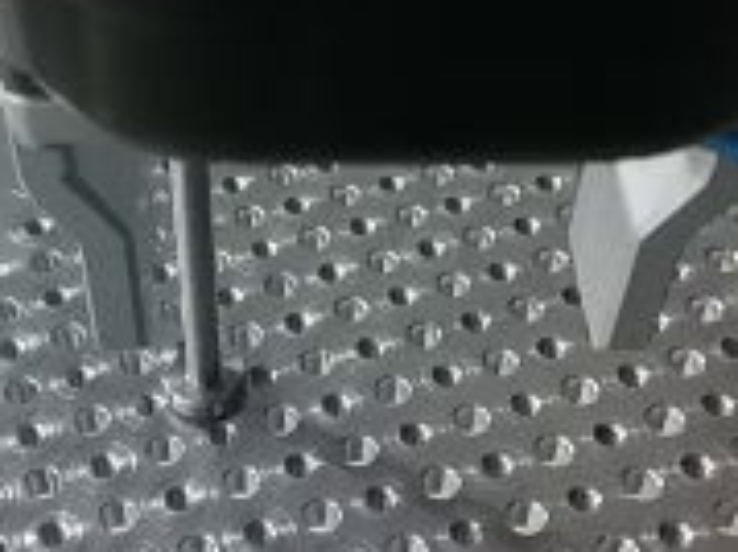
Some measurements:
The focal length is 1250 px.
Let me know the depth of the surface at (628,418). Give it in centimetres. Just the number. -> 30.2
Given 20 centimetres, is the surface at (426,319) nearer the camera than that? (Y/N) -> N
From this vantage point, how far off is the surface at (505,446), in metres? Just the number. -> 0.294
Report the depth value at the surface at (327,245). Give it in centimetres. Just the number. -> 34.0
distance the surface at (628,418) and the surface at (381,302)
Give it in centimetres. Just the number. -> 6.7
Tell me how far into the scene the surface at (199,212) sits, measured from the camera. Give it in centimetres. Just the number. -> 25.7
